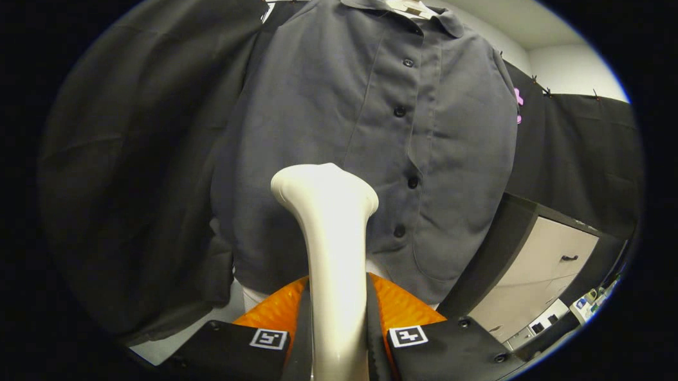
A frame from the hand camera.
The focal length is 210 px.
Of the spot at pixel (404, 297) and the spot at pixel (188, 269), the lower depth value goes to the spot at pixel (404, 297).
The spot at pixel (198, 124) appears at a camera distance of 65.9 cm.
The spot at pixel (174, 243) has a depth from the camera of 66.6 cm.
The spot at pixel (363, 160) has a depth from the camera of 26.5 cm.
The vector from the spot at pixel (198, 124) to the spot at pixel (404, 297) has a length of 89.5 cm.
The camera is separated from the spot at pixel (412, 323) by 7.6 cm.
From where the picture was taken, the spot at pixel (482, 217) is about 27.9 cm away.
